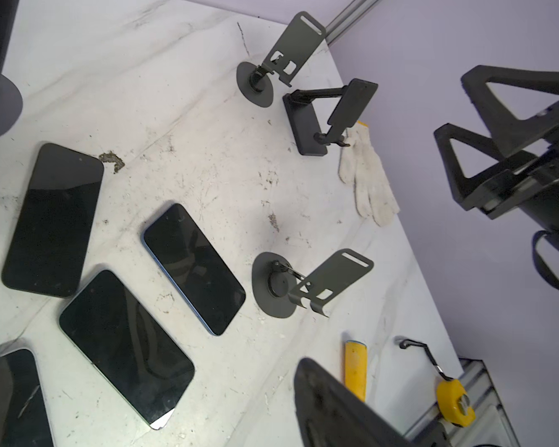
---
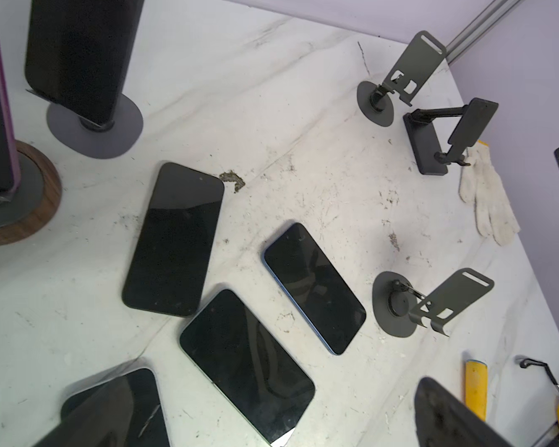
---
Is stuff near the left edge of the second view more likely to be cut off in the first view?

yes

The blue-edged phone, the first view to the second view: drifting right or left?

right

